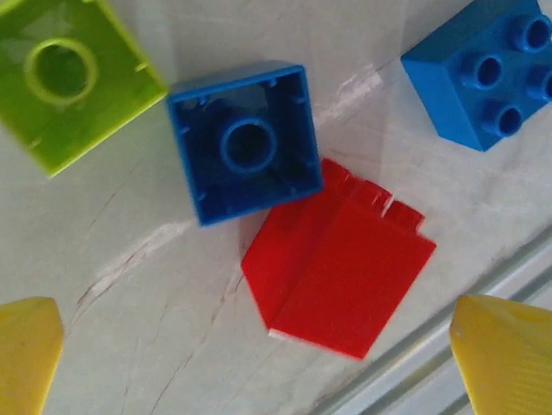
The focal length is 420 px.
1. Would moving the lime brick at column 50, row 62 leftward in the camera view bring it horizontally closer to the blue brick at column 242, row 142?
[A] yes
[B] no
[B] no
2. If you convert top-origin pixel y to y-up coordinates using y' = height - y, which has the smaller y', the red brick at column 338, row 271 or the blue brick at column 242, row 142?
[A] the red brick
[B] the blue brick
[A] the red brick
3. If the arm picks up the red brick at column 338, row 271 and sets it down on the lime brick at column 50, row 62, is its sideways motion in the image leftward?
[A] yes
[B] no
[A] yes
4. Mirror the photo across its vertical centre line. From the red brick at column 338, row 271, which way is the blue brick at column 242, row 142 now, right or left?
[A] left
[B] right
[B] right
